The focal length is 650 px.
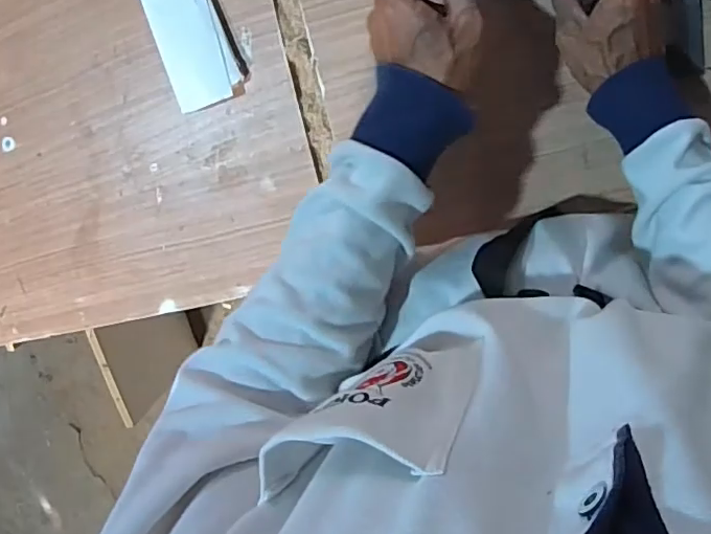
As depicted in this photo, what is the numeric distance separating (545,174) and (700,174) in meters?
0.16

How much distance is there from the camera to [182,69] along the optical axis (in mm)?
522

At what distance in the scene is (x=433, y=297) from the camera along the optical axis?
0.40 m

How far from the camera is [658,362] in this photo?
0.835 feet

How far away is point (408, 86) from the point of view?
1.264 ft

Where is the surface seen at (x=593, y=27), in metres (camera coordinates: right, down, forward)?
(0.159, -0.161, 0.392)

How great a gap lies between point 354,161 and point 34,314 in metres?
0.44

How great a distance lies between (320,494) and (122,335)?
938 millimetres

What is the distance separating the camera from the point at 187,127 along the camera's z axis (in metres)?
0.55

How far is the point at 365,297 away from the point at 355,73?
0.22 m

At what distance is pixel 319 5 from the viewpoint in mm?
503

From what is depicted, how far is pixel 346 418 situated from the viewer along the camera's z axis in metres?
0.26

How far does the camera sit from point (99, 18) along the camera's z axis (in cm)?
53.4

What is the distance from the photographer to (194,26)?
508mm

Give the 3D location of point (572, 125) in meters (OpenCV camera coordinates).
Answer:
(0.176, -0.114, 0.494)

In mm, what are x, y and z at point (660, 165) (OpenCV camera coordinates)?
(196, -64, 379)

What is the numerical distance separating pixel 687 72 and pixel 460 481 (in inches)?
16.07
